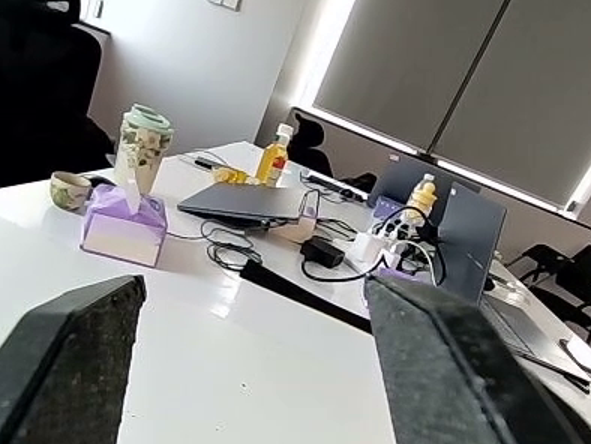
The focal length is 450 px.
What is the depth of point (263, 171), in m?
1.20
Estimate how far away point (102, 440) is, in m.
0.08
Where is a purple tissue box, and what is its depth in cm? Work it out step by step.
Position in the image: (116, 234)
Endpoints: (85, 215), (164, 235)
Apparent size = √((164 - 85)² + (235 - 215)²) = 81 px
Actual size ≈ 9.9 cm
Depth = focal length · actual size / apparent size = 450 · 9.9 / 81 = 55.0 cm
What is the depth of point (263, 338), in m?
0.54
